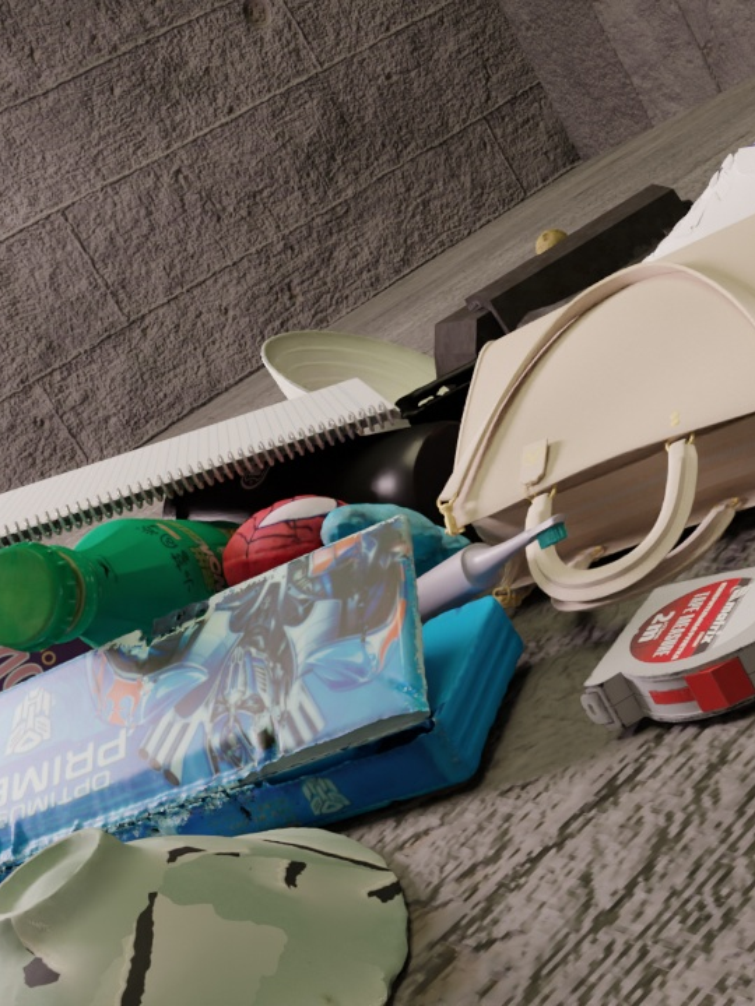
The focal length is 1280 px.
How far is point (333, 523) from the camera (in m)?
0.581
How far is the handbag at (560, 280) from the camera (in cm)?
91.8
